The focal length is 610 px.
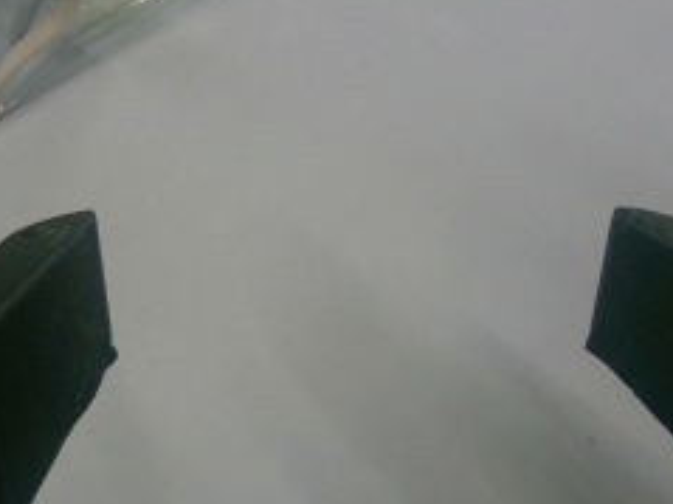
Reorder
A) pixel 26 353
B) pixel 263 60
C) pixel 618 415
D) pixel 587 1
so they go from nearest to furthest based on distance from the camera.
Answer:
1. pixel 26 353
2. pixel 618 415
3. pixel 587 1
4. pixel 263 60

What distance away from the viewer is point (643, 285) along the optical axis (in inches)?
3.60

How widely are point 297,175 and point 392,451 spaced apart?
8.8 centimetres

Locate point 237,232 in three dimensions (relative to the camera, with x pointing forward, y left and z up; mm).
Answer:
(174, 28, 6)

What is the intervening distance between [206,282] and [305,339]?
0.035 m

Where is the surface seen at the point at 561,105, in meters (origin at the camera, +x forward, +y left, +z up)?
(0.176, -0.063, 0.041)

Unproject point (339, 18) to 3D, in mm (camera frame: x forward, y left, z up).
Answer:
(227, -1, 87)

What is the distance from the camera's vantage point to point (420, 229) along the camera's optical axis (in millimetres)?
161

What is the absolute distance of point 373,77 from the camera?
20.2cm

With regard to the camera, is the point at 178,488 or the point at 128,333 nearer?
the point at 178,488

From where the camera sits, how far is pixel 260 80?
0.215 metres

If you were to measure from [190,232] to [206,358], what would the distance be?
0.144 ft

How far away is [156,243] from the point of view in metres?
0.180

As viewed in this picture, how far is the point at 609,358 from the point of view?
0.100m

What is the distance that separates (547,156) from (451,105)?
0.114 ft

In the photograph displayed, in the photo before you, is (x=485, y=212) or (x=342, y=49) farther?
(x=342, y=49)

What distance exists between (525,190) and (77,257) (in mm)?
114

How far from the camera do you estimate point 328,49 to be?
21.7 centimetres

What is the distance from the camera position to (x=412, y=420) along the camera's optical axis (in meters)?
0.131

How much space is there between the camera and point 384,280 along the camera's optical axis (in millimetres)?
154

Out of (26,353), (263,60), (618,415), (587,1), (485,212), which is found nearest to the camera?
(26,353)

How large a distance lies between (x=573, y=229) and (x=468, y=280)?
2.8 centimetres

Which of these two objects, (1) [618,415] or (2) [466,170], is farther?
(2) [466,170]
